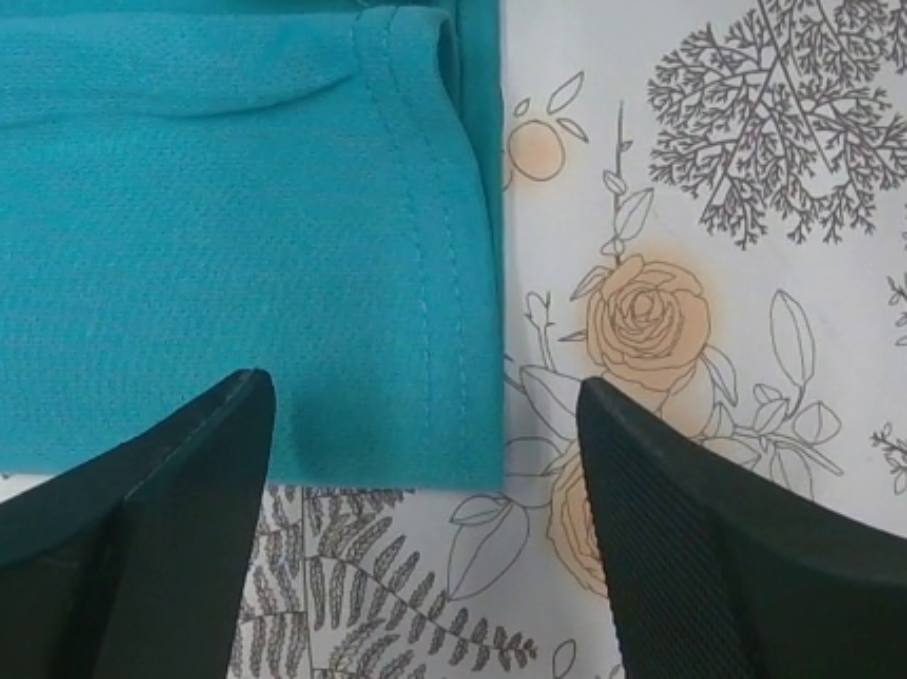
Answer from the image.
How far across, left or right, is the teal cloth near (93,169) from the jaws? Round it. left: 0.07 meters
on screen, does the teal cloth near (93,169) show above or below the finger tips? above
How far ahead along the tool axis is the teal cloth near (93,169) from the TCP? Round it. 0.04 meters
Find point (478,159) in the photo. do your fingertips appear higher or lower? lower
